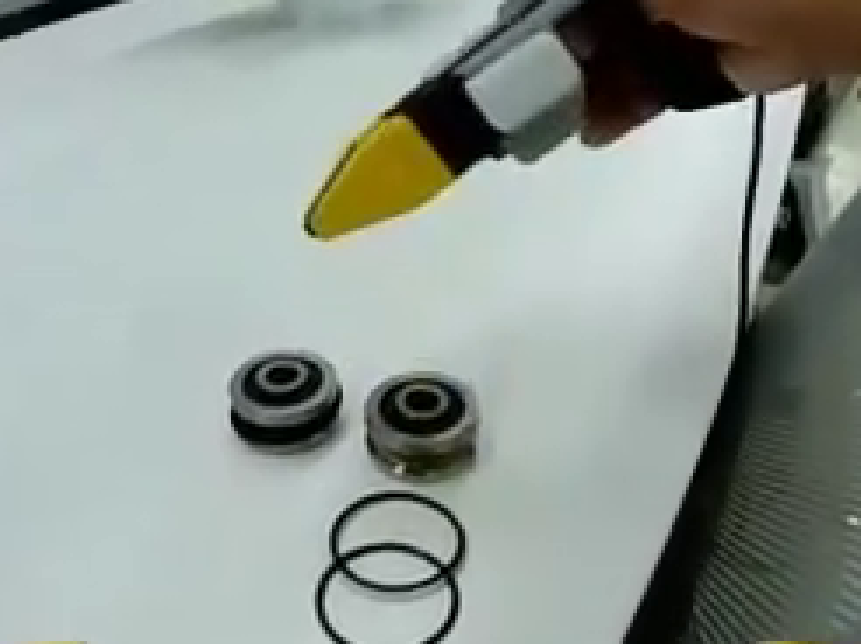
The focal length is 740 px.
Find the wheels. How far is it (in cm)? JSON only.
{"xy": [288, 397], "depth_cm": 27.0}
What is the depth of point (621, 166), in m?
0.507
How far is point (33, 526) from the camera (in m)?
0.231
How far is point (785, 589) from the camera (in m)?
0.210
